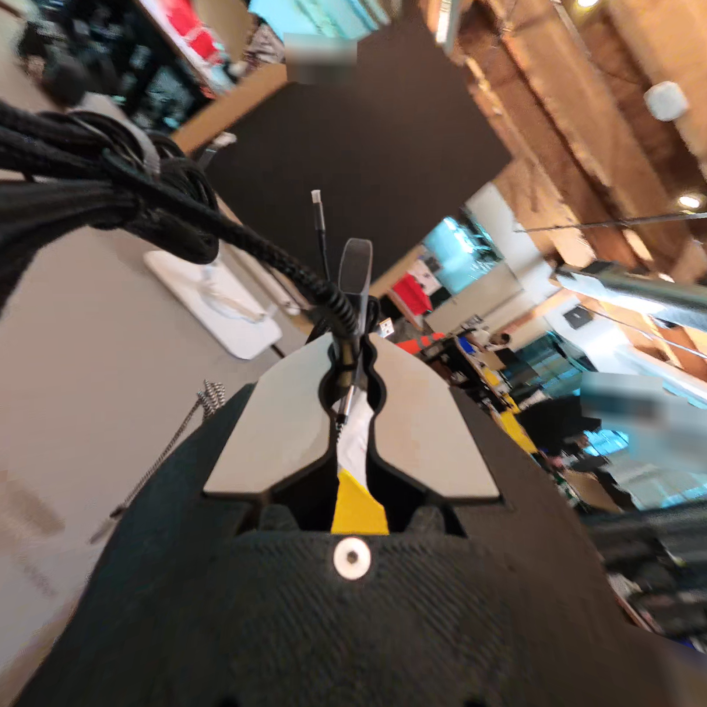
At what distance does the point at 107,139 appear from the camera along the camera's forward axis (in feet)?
0.25

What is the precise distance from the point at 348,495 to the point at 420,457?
333 mm

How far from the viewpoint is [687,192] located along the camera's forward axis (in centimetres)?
312.7

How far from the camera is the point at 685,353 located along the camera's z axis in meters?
4.85

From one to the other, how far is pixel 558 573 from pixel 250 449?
2.65 inches

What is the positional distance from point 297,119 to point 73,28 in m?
0.52

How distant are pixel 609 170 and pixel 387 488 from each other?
193.05 inches

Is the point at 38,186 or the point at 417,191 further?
the point at 417,191

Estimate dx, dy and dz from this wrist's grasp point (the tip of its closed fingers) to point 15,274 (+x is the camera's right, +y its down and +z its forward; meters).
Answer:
(-0.077, -0.011, -0.078)

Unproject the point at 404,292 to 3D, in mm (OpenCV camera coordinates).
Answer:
(316, -373, 1825)

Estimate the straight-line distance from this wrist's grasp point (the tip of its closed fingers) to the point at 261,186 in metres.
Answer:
0.36

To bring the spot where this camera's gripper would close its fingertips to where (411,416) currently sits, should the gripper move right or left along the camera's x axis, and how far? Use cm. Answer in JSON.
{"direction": "right", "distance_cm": 1.7}

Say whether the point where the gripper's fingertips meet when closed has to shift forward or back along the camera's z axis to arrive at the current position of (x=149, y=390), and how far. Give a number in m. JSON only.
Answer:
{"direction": "forward", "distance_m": 0.195}

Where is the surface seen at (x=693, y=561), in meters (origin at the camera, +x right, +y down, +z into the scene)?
(0.871, 0.534, 0.760)

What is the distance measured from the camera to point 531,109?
162.31 inches

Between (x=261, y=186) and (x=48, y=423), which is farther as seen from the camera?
(x=261, y=186)

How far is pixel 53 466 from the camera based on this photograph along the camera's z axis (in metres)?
0.24

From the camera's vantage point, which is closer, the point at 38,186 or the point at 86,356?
the point at 38,186

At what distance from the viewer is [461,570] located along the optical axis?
0.05 m

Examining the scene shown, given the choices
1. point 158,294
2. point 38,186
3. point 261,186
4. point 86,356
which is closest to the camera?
point 38,186

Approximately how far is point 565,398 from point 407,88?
2.72m

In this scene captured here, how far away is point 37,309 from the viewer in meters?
0.30

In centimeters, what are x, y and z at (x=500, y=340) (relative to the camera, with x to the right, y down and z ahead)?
(230.7, -21.0, 464.1)

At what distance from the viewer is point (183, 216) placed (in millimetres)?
75

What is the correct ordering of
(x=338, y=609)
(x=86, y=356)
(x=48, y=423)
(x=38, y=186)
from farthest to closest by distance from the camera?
(x=86, y=356), (x=48, y=423), (x=38, y=186), (x=338, y=609)

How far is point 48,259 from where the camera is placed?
0.34 metres

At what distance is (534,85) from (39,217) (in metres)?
5.16
